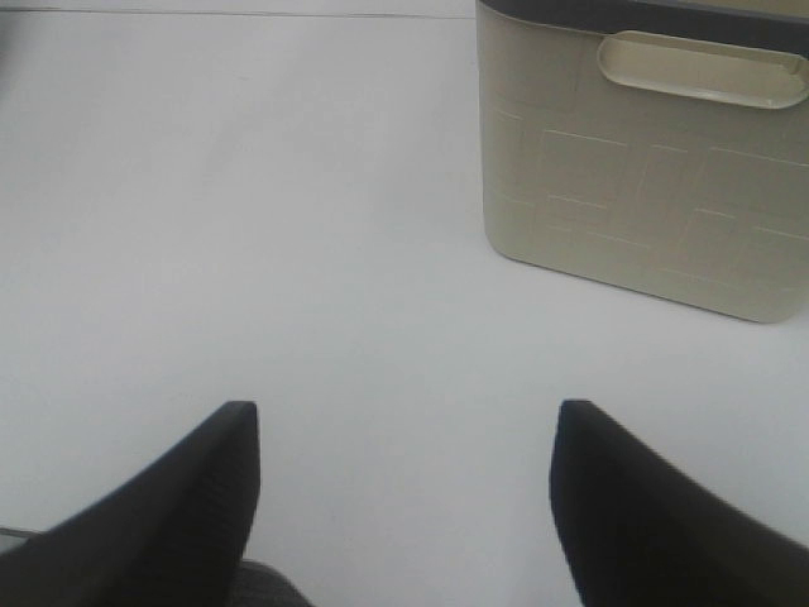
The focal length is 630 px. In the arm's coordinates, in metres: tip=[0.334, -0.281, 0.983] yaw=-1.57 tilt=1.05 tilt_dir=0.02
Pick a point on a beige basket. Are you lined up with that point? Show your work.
Beige basket: at (646, 165)
Where the gripper would land if lowered vertically: below the image
Offset right in the image: about 0.132 m
Offset up in the image: about 0.210 m
Image right, in the arm's axes = (cos(yaw), sin(yaw)) = (cos(-1.57), sin(-1.57)) = (0.001, -1.000)
Image up, in the arm's axes = (-sin(yaw), cos(yaw)) = (1.000, 0.001)
Move = offset right * image right + offset up * image up = 0.132 * (0.001, -1.000) + 0.210 * (1.000, 0.001) = (0.210, -0.132) m
Target = tip + move = (0.334, -0.281) + (0.210, -0.132) = (0.544, -0.413) m
Length of the move = sqrt(0.210^2 + (-0.132)^2) = 0.248 m
Lined up (within 0.02 m)? 0.248 >= 0.02, so no
